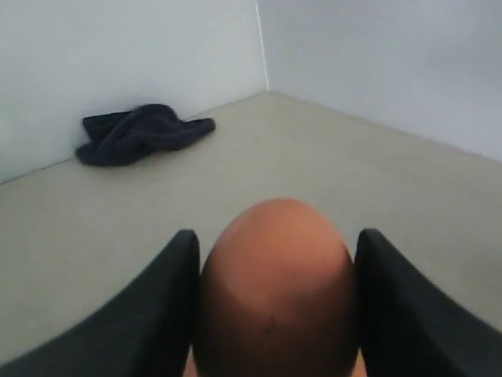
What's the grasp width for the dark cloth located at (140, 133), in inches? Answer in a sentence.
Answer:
The width of the dark cloth located at (140, 133) is 3.0 inches.
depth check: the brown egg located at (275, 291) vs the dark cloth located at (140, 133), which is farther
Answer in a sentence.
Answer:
Between the brown egg located at (275, 291) and the dark cloth located at (140, 133), the greater distance from the camera belongs to the dark cloth.
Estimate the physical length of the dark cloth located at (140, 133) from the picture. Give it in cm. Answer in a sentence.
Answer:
The true length of the dark cloth located at (140, 133), not its pixel size, is 21.0 centimetres.
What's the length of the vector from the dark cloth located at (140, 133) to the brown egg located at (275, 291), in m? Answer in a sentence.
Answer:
The straight-line distance between the dark cloth located at (140, 133) and the brown egg located at (275, 291) is 0.582 metres.
